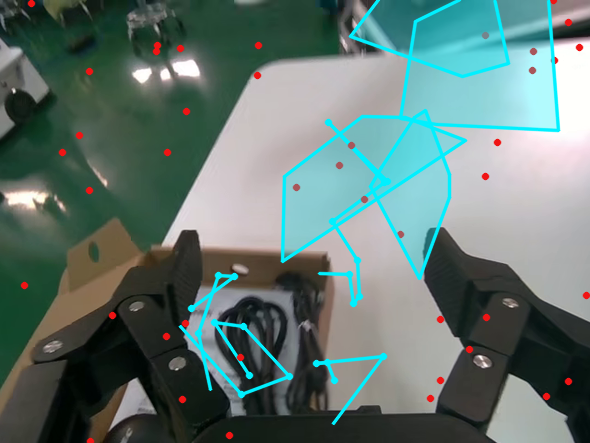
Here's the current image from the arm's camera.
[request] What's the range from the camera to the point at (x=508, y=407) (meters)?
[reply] 0.29 metres
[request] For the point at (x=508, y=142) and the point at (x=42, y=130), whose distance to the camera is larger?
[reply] the point at (x=42, y=130)
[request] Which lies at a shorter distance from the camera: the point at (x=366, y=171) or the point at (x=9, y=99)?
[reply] the point at (x=366, y=171)
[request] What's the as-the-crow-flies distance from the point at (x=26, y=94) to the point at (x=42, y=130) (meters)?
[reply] 0.27 metres
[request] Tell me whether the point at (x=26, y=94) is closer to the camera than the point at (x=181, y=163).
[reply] no
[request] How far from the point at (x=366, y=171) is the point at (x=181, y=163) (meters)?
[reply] 1.62 metres
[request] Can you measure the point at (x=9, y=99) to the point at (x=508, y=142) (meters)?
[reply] 2.61 metres
